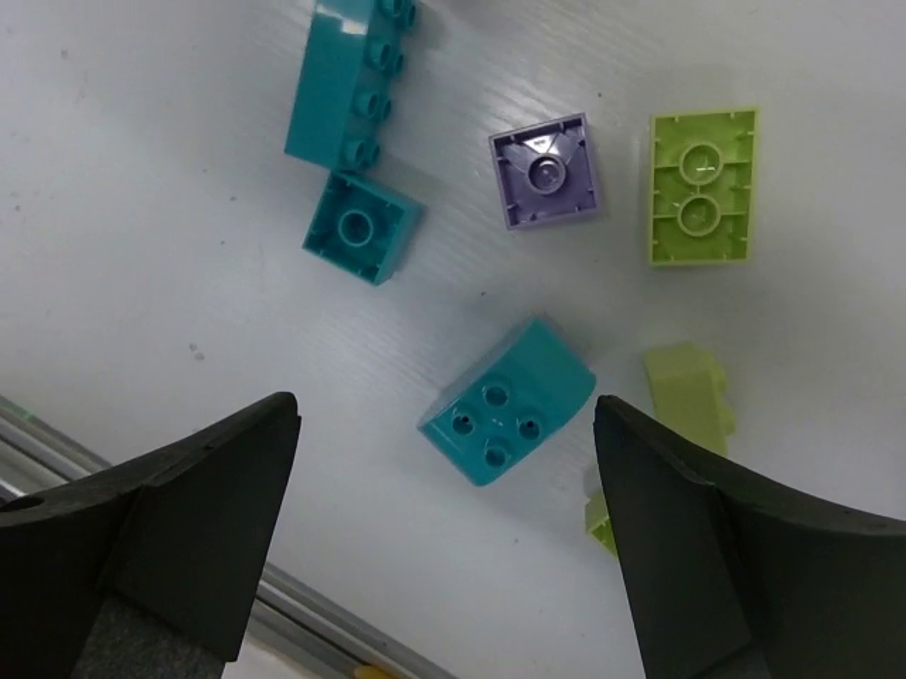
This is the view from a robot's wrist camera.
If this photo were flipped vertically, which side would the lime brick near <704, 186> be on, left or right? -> Right.
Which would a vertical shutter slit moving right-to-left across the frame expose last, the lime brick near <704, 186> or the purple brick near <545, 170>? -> The purple brick.
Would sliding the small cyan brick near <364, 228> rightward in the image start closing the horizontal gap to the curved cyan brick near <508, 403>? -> Yes.
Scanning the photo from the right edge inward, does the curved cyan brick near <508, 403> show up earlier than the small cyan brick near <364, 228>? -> Yes.
